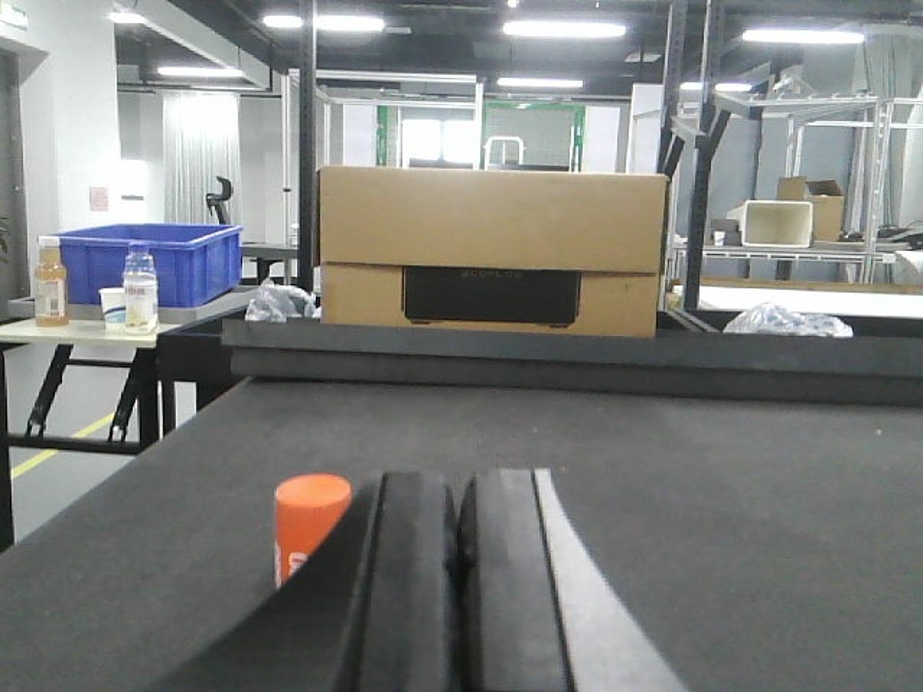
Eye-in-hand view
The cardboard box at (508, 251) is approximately 213 mm in width.
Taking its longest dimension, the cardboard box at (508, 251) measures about 466 mm.
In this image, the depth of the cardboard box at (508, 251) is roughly 963 mm.
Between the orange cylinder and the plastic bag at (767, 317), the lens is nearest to the orange cylinder.
